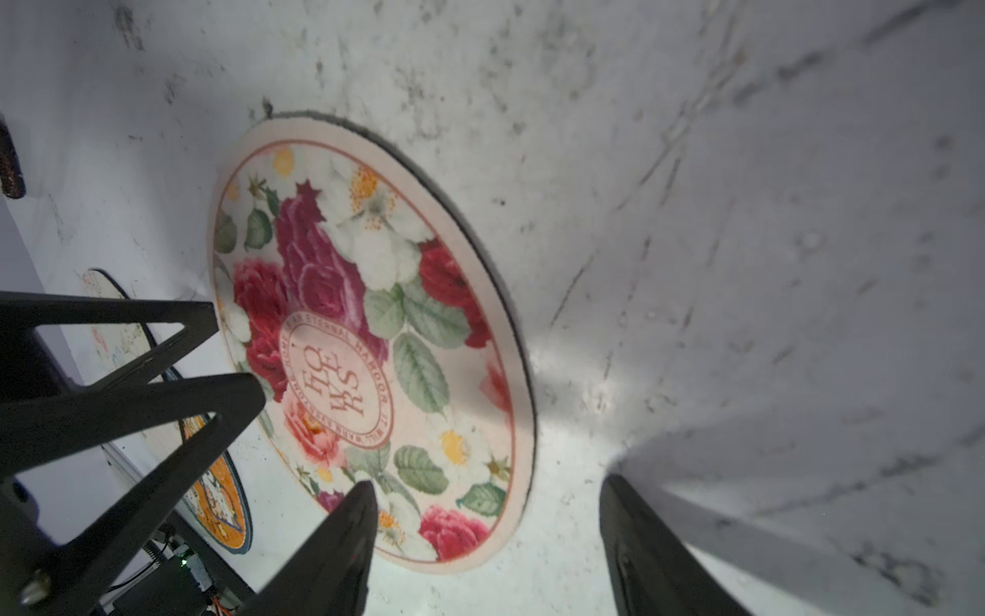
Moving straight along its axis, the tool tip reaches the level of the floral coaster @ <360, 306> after 4.8 cm.
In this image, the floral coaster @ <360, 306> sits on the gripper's left.
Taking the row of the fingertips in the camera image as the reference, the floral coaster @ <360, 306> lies above it.
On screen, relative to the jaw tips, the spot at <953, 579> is lower.
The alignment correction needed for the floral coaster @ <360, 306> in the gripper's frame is 4.6 cm left and 3.1 cm up.
